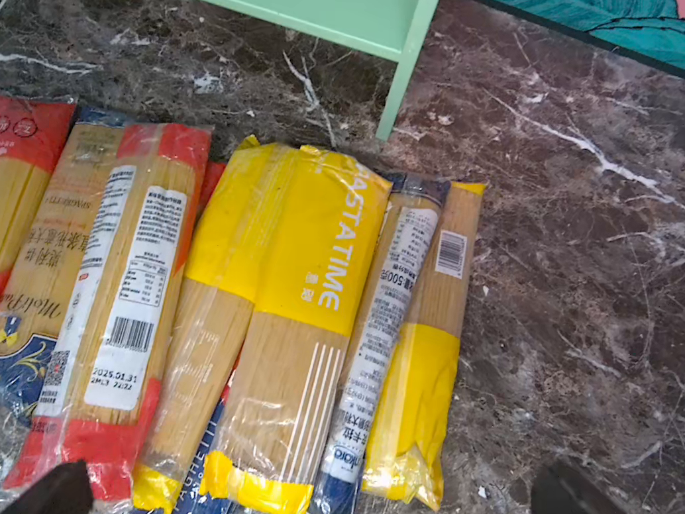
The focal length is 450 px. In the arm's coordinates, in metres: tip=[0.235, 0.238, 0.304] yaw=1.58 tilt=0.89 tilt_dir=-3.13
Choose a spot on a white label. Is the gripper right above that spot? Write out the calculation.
White label: at (117, 376)
Where the gripper would land: (306, 458)
Offset right in the picture ≈ -0.133 m
Offset up in the picture ≈ 0.049 m
Picture right, in the arm's axes = (cos(yaw), sin(yaw)) = (cos(1.58), sin(1.58)) = (-0.009, 1.000)
Picture up, in the arm's axes = (-sin(yaw), cos(yaw)) = (-1.000, -0.009)
Move = offset right × picture right + offset up × picture up = -0.133 × (-0.009, 1.000) + 0.049 × (-1.000, -0.009) = (-0.048, -0.133) m
New position = tip + move = (0.235, 0.238) + (-0.048, -0.133) = (0.187, 0.105) m
Length of the move = √((-0.048)² + (-0.133)²) = 0.141 m
Lined up (within 0.02 m)? 0.141 ≥ 0.02, so no
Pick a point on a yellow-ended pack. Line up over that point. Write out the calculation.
Yellow-ended pack: at (409, 431)
Where the gripper would land: (306, 458)
Offset right in the picture ≈ 0.077 m
Offset up in the picture ≈ 0.015 m
Picture right, in the arm's axes = (cos(yaw), sin(yaw)) = (cos(1.58), sin(1.58)) = (-0.009, 1.000)
Picture up, in the arm's axes = (-sin(yaw), cos(yaw)) = (-1.000, -0.009)
Move = offset right × picture right + offset up × picture up = 0.077 × (-0.009, 1.000) + 0.015 × (-1.000, -0.009) = (-0.016, 0.077) m
New position = tip + move = (0.235, 0.238) + (-0.016, 0.077) = (0.219, 0.315) m
Length of the move = √((-0.016)² + 0.077²) = 0.079 m
Already lined up (within 0.02 m)? 0.079 ≥ 0.02, so no
